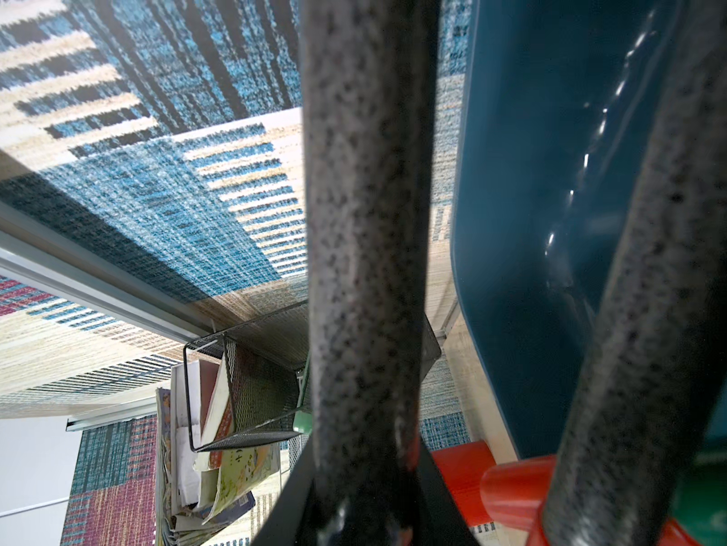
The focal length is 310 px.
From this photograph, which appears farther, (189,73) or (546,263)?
(546,263)

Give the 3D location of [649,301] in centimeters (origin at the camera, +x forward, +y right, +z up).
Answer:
(5.9, 5.6, -0.5)

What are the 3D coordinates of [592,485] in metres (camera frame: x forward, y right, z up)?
(0.072, 0.054, -0.046)

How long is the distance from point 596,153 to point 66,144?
30.6 centimetres

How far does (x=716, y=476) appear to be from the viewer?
0.223ft

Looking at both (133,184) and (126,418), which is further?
(126,418)

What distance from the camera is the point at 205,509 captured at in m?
0.401

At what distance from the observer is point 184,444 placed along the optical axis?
0.410 metres

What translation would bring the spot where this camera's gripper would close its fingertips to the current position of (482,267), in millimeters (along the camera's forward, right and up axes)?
(118, 82, 54)

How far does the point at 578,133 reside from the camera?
0.494 feet

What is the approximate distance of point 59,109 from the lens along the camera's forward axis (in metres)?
0.174

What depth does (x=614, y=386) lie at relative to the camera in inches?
2.59

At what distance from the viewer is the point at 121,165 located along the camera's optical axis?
21.2cm

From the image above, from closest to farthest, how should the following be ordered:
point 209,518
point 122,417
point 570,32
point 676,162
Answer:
point 676,162
point 570,32
point 209,518
point 122,417

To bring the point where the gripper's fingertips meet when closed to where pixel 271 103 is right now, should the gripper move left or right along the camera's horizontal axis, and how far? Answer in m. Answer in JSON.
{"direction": "left", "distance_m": 0.060}

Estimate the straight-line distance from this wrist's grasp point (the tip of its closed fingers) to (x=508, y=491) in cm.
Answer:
9.2

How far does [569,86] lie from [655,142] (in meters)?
0.098

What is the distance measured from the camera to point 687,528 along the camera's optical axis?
7.1 centimetres

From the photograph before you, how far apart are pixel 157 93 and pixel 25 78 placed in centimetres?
5.9

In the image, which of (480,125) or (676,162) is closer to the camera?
(676,162)

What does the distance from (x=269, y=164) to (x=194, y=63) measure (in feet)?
0.254

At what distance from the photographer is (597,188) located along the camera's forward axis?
0.526ft

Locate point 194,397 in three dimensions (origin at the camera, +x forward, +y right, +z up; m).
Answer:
(0.430, -0.235, -0.162)

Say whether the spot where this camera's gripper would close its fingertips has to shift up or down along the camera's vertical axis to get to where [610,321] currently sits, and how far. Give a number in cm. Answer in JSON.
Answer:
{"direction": "up", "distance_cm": 4.0}

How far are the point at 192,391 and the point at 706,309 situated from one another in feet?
1.659

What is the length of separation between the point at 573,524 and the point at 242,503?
0.609 meters

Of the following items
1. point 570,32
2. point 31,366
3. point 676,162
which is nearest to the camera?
point 676,162
